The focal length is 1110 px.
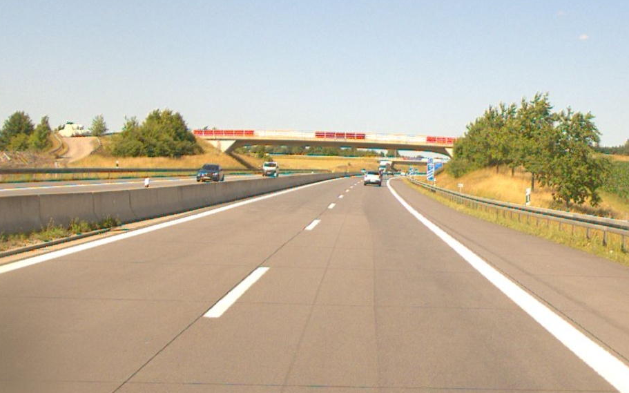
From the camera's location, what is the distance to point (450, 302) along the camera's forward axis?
44.6 ft

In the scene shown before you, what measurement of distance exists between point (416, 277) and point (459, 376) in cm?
820

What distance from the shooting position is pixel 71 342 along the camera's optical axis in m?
9.99

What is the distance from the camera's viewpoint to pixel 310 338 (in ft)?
33.6

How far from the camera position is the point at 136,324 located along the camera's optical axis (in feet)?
36.5

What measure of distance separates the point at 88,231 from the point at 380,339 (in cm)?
1635

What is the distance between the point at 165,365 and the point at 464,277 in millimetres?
8654

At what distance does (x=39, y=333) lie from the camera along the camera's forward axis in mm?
10477

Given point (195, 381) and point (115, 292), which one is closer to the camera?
point (195, 381)

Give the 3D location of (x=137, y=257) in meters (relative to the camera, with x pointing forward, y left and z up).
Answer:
(18.58, 2.90, -0.96)

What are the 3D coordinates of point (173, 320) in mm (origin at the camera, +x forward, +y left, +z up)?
(11470, 1417, -1195)

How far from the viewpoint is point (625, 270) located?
62.5 ft

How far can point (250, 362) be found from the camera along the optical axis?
899cm

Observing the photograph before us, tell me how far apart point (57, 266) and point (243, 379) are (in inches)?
375

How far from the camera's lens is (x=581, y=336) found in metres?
10.5

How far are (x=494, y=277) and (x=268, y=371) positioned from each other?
9028mm

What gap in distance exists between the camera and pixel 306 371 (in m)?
8.64

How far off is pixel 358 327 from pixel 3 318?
3519 millimetres

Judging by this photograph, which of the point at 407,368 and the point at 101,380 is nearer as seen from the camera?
the point at 101,380

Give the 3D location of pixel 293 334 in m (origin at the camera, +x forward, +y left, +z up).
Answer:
(10.44, 0.19, -1.22)

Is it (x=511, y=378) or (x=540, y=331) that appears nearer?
(x=511, y=378)

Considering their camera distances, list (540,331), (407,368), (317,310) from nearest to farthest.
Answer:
1. (407,368)
2. (540,331)
3. (317,310)

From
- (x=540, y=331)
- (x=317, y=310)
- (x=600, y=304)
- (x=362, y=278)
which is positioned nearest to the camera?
(x=540, y=331)
